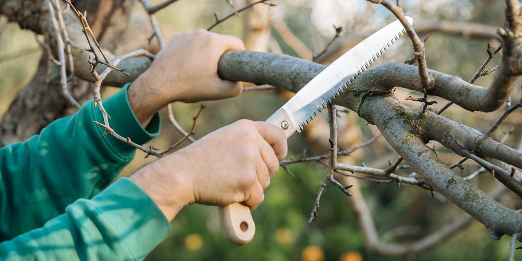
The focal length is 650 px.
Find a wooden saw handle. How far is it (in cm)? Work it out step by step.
Pixel: (240, 212)
Edges: (230, 241), (285, 111)
Apparent span = √((285 − 230)² + (241 − 111)²) = 141 px
Physical span ≈ 13.7 cm
Distance from the camera = focal length × physical span ÷ apparent span = 650 × 13.7 ÷ 141 = 63.2 cm
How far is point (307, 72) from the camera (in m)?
0.698
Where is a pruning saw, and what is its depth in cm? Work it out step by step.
Pixel: (310, 109)
Edges: (223, 233), (406, 16)
Apparent span = √((406 − 223)² + (233 − 16)²) = 284 px
Physical span ≈ 29.7 cm
Distance from the camera = focal length × physical span ÷ apparent span = 650 × 29.7 ÷ 284 = 68.0 cm
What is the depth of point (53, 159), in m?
0.797
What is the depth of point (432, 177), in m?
0.571
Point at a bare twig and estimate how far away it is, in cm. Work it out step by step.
Pixel: (330, 163)
Edges: (310, 222), (334, 105)
Apparent span = √((334 − 310)² + (222 − 105)²) = 119 px
Physical span ≈ 12.4 cm
Distance from the camera = focal length × physical span ÷ apparent span = 650 × 12.4 ÷ 119 = 67.7 cm
